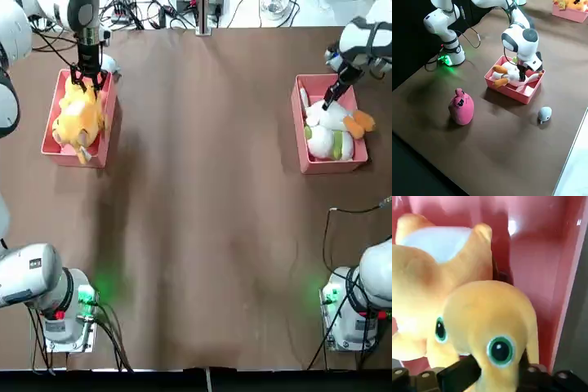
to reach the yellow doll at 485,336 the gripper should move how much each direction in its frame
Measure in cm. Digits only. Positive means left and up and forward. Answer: [0.6, 2.9, -3.4]
